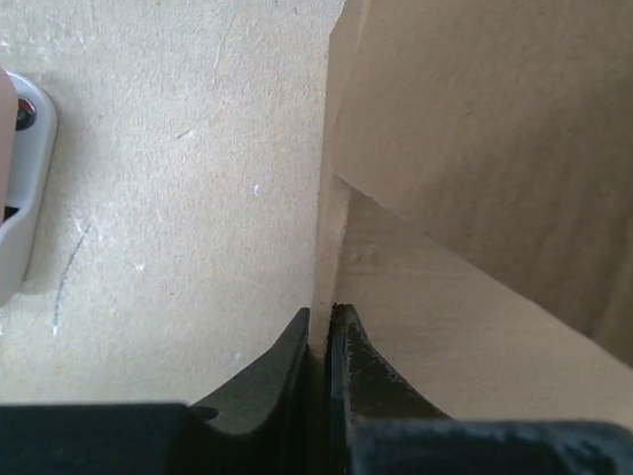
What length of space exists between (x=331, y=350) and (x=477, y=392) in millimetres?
103

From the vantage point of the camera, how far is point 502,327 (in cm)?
18.1

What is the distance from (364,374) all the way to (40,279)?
117 mm

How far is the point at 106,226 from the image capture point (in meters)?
0.162

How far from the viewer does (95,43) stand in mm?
158

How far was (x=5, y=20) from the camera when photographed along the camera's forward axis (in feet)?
0.502

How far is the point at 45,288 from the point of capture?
6.32 inches

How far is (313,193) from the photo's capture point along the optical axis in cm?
17.4

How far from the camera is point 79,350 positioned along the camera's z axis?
0.537 feet

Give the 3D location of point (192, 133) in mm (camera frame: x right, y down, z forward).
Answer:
(-41, -34, 165)

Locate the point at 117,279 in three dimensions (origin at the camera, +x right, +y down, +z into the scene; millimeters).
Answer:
(-64, 13, 164)

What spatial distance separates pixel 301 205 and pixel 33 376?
100 mm

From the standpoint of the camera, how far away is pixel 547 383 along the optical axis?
187 millimetres

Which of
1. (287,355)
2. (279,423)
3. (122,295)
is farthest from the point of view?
(122,295)

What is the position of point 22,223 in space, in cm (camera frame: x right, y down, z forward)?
(-8.4, -0.4, 14.7)

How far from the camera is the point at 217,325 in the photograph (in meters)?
0.171

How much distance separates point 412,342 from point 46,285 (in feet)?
0.401

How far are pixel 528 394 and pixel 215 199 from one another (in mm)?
139

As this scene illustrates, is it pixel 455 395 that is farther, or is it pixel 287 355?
pixel 455 395

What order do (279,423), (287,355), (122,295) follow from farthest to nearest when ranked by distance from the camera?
(122,295) > (287,355) > (279,423)

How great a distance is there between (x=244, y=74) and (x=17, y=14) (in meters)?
0.068

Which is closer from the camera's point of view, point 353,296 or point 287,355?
point 287,355

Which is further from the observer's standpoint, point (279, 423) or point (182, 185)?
point (182, 185)
